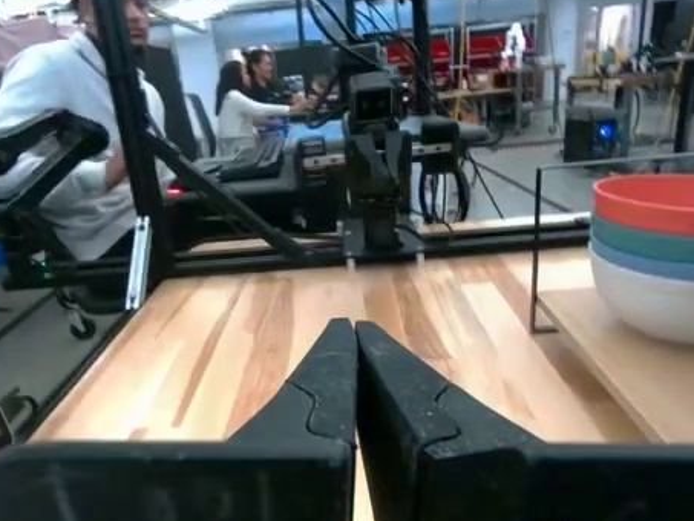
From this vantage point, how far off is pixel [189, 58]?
About 4.188 metres
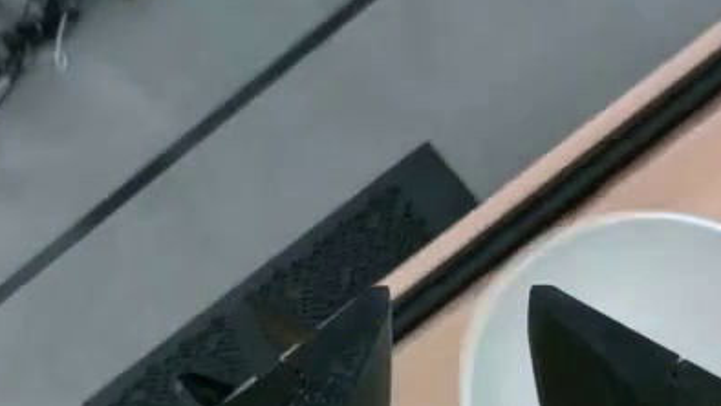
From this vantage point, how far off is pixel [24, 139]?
About 2.440 metres
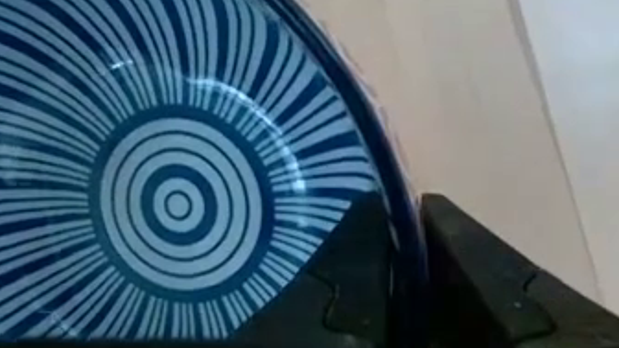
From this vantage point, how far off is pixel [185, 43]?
About 0.122 metres
